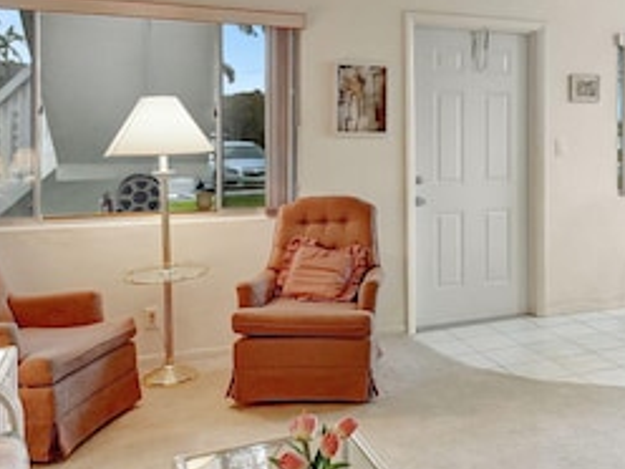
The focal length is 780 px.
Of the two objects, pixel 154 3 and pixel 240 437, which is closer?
pixel 240 437

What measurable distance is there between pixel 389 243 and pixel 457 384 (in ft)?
3.94

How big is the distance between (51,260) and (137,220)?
0.45m

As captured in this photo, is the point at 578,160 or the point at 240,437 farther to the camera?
the point at 578,160

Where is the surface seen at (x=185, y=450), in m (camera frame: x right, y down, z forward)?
(-0.46, 0.84, 3.50)

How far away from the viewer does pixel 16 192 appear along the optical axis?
4630 mm

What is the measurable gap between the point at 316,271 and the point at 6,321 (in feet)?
4.52

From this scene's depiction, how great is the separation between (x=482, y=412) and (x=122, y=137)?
2.23 m

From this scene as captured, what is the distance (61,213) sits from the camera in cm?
470

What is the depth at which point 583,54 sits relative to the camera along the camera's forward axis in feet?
17.0

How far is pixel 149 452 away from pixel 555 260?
3019mm

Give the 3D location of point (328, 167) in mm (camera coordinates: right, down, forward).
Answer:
(121, -416, 4826)

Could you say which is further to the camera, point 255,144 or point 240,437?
point 255,144

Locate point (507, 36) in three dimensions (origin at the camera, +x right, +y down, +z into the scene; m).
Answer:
(1.36, -1.38, 5.18)

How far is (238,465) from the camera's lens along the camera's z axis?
2551mm

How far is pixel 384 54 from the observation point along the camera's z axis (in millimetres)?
4806

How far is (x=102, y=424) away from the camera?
383 centimetres

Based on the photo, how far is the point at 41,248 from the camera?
14.7 ft

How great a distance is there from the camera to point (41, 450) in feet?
11.4

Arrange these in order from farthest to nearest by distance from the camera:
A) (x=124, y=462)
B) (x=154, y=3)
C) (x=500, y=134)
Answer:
(x=500, y=134)
(x=154, y=3)
(x=124, y=462)

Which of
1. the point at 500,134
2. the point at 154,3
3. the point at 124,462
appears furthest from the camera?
the point at 500,134

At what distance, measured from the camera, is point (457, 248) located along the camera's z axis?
17.4 ft

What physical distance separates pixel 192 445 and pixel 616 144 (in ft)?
11.6
